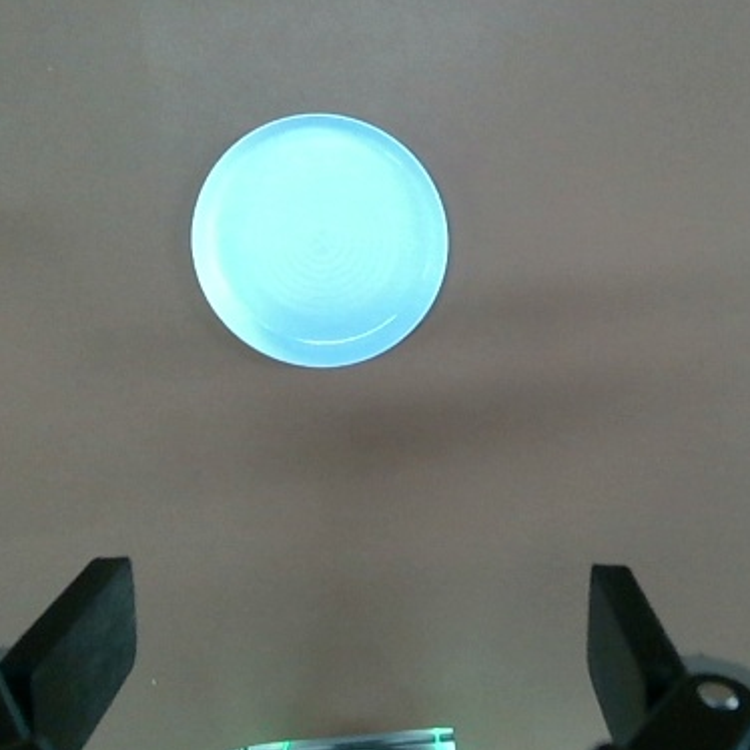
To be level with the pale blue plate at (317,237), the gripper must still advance forty-two centimetres.
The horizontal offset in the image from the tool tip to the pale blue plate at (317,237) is six centimetres left.
